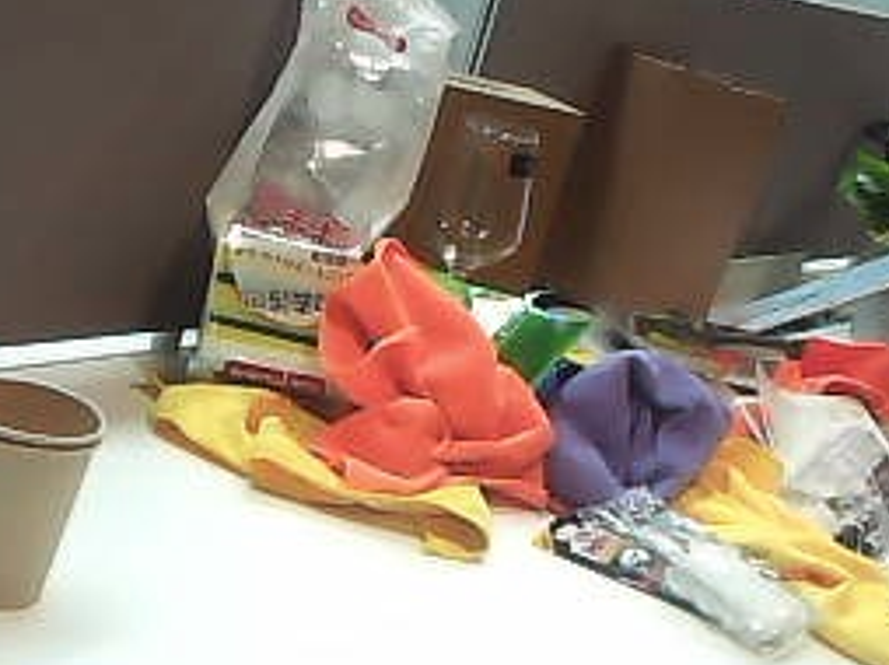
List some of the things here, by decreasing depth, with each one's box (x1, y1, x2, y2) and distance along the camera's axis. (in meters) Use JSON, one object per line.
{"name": "brown cardboard box", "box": [542, 49, 784, 315], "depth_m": 1.476}
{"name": "clear wine glass", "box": [430, 126, 539, 280], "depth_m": 1.214}
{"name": "brown cardboard box", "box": [388, 77, 584, 294], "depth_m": 1.186}
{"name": "purple cloth", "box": [546, 350, 732, 508], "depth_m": 1.108}
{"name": "orange cloth", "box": [312, 238, 553, 508], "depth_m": 1.061}
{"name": "clear plastic bag", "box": [550, 490, 812, 654], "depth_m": 1.038}
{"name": "yellow cloth", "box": [154, 385, 490, 560], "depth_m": 1.034}

